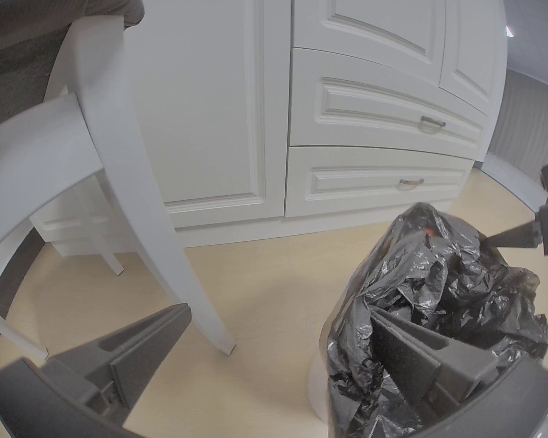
At what distance from the camera does the spot at pixel (417, 84) appear? Roughly is fine. Answer: Maybe 29 centimetres.
I'd like the distance from the camera to the spot at pixel (294, 262). Roughly is fine. Answer: About 45 centimetres.
How far off is the spot at pixel (328, 151) from whoever took this picture? Roughly is fine. Answer: Around 37 centimetres.
